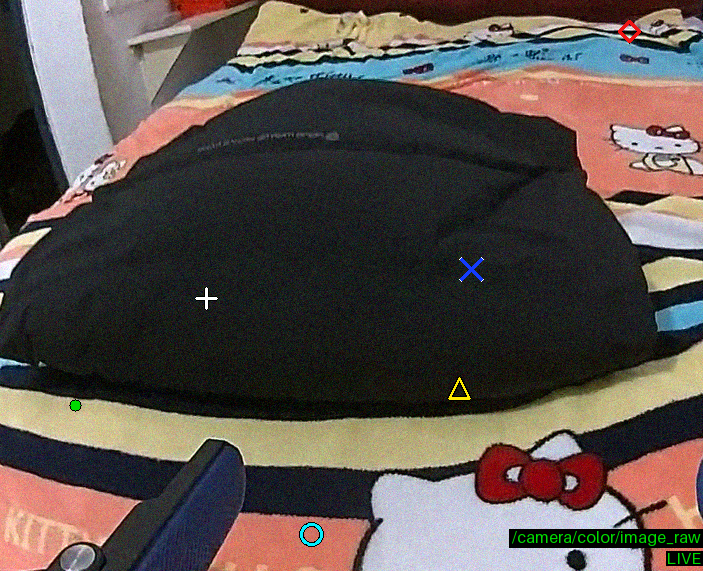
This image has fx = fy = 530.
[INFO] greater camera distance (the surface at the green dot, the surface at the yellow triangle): The surface at the green dot.
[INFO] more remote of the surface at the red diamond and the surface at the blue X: The surface at the red diamond.
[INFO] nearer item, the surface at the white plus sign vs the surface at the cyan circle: The surface at the cyan circle.
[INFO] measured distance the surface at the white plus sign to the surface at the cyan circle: 15.9 cm.
